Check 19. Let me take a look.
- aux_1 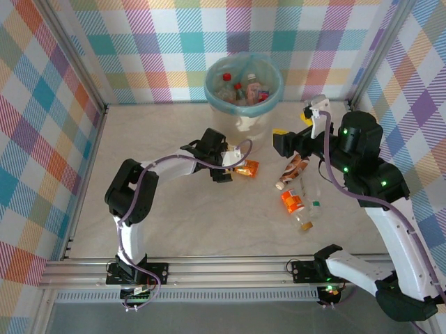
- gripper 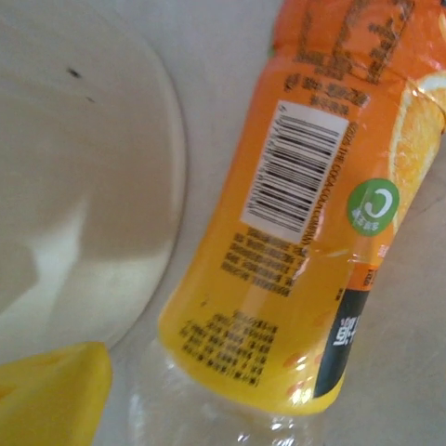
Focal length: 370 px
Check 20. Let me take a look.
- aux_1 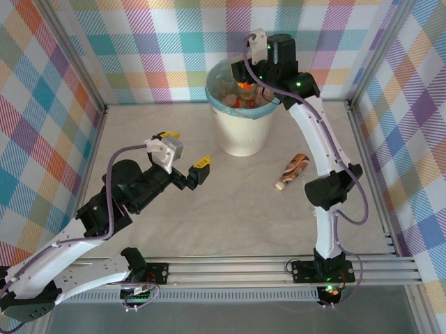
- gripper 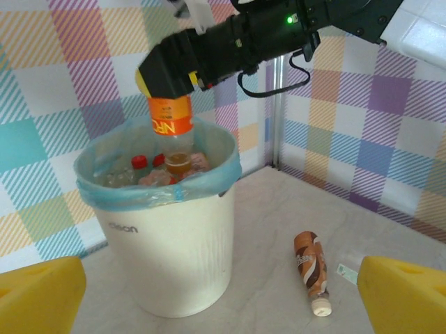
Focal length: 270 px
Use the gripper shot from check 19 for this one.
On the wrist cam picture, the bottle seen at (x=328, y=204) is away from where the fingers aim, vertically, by 3.7 cm up.
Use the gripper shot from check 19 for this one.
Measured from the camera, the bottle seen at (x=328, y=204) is 9.0 cm away.
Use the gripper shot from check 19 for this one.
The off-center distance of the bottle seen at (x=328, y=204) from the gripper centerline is 1.2 cm right.
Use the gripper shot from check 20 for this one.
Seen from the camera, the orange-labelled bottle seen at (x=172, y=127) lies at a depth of 35.4 cm.
